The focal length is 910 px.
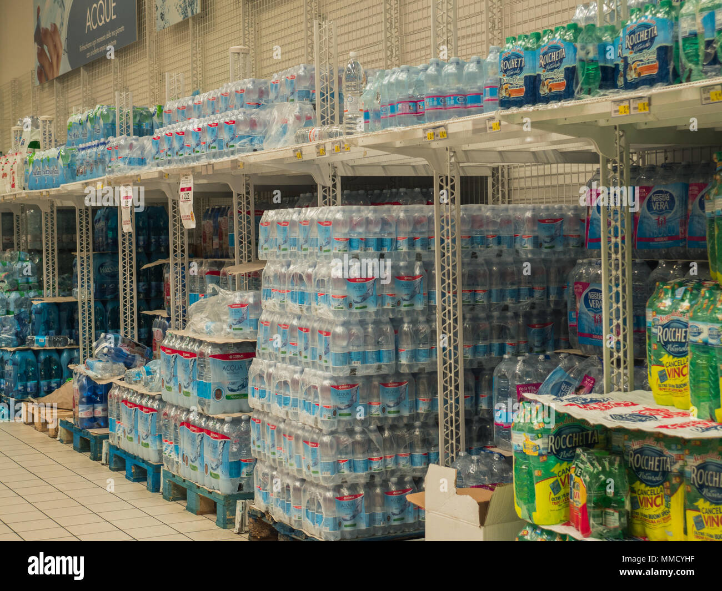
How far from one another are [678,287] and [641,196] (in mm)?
990

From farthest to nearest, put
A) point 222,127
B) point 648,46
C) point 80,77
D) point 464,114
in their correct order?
point 80,77 > point 222,127 > point 464,114 > point 648,46

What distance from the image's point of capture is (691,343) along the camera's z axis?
3479 mm

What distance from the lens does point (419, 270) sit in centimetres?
535

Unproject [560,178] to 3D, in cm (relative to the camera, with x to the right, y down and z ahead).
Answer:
(145, -85, 660)

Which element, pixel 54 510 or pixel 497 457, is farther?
pixel 54 510

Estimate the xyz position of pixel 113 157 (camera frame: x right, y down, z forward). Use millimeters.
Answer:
(-2443, -1362, 8922)

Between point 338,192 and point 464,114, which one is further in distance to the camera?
point 338,192

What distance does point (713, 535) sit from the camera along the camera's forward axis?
10.9 ft

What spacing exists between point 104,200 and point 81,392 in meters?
1.98

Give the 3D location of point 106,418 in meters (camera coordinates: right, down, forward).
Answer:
(-2.56, 1.23, 9.11)

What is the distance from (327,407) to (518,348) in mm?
1247

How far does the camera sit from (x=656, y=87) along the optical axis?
3307 mm

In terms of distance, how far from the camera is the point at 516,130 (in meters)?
4.01

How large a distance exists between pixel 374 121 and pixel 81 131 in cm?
638

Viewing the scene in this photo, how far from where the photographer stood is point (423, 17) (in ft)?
25.2

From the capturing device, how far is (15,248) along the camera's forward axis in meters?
13.1

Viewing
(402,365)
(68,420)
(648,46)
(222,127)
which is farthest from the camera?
(68,420)

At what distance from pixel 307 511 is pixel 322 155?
2.11 metres

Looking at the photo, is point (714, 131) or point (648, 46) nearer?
point (648, 46)

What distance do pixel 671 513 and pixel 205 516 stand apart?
405cm

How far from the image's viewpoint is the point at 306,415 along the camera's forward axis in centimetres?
532

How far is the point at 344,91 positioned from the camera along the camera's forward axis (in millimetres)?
6336
